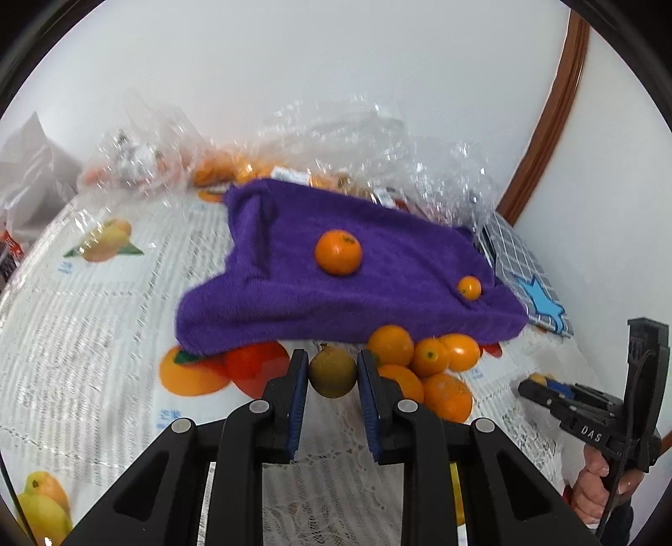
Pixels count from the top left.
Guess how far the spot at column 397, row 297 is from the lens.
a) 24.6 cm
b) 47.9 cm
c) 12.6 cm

a

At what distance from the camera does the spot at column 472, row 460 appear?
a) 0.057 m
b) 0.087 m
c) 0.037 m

a

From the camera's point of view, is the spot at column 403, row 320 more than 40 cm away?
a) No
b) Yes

a

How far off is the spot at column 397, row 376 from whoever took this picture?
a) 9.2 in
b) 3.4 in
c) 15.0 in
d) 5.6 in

d

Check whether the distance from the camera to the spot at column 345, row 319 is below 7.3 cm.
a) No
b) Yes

a

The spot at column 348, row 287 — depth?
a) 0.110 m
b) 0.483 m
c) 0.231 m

c

